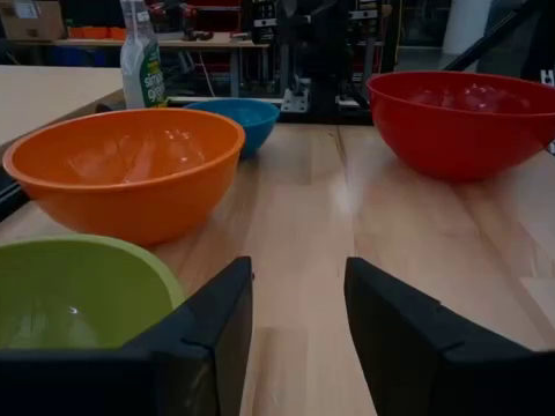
Going by the picture alone, is the orange bowl seen at column 125, row 172 up or down from the lime green bowl seen at column 74, row 290? One word. Up
Would moving the lime green bowl seen at column 74, row 290 left or right bring it to the horizontal centre of the image? Right
In camera depth, does carrying the orange bowl seen at column 125, row 172 to the lime green bowl seen at column 74, row 290 take it farther from the lens or closer to the lens? Closer
In the camera image, which side of the hand is the orange bowl seen at column 125, row 172 on: right or left? Left
